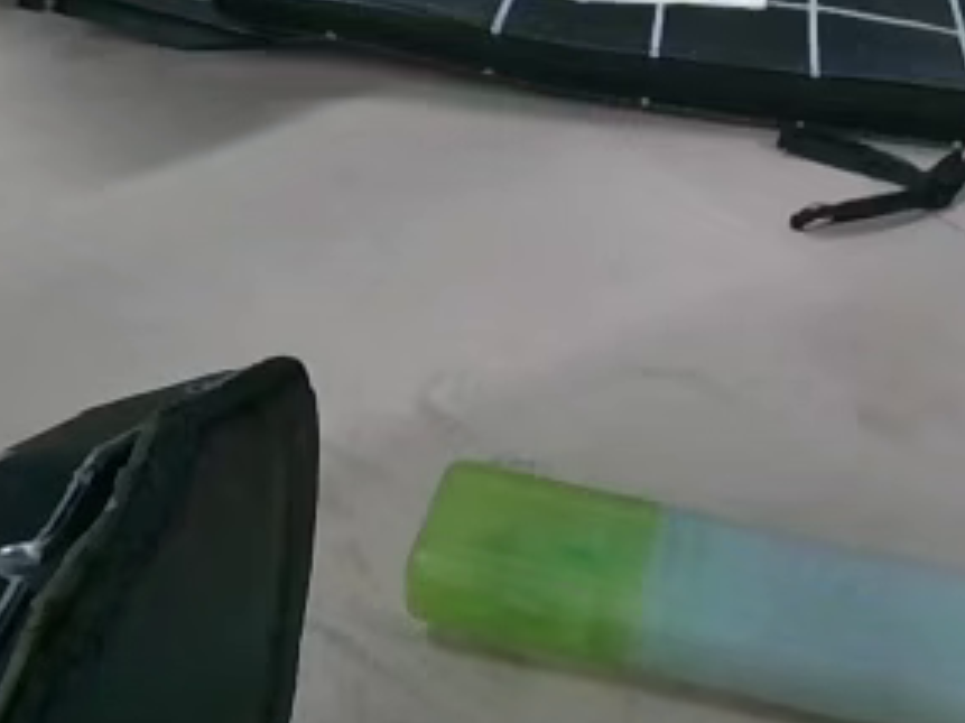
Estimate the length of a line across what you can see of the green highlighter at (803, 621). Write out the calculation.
True span ~ 2.5 cm
Endpoints: (785, 707), (820, 546)
Span in the image = sqrt((820 - 785)**2 + (707 - 546)**2) = 165 px
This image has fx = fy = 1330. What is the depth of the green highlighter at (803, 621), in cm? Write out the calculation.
Distance from the camera = focal length * true span / span in the image = 1330 * 2.5 / 165 = 20.2 cm
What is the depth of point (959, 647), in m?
0.188
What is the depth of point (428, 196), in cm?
29.3
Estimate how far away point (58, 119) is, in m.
0.306
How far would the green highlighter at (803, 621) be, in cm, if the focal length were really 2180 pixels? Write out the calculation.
Distance from the camera = focal length * true span / span in the image = 2180 * 2.5 / 165 = 33.0 cm
